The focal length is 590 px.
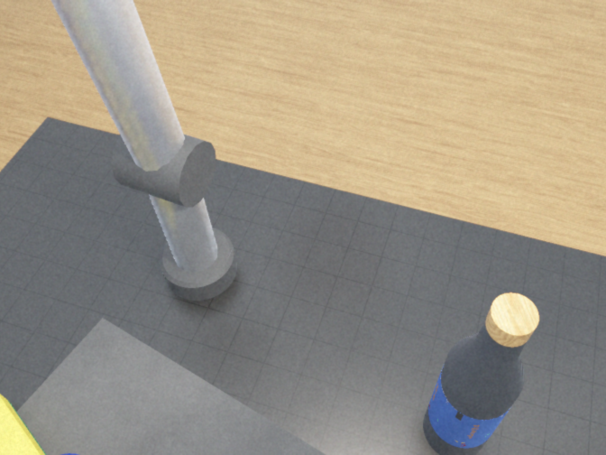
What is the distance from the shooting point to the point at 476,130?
78.36 inches

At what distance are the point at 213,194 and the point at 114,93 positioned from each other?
0.318 metres

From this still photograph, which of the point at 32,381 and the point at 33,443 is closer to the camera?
the point at 33,443

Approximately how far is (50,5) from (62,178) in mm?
2049

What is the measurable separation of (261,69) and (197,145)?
178.5 cm

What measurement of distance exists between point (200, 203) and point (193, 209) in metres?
0.011

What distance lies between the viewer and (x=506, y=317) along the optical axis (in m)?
0.368

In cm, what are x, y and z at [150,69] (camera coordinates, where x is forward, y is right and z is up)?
(42.4, -10.7, 11.0)

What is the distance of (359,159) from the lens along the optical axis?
1933mm

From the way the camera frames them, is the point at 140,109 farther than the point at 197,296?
No

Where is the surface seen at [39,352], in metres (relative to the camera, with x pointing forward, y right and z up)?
(0.623, -0.267, -0.127)

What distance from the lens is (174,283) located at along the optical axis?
627 mm

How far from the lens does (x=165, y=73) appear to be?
2215mm

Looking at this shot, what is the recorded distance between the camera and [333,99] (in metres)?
2.103

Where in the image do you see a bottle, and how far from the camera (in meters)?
(481, 379), 0.413 meters

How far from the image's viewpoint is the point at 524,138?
6.432 ft

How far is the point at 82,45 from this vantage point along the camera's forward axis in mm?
389
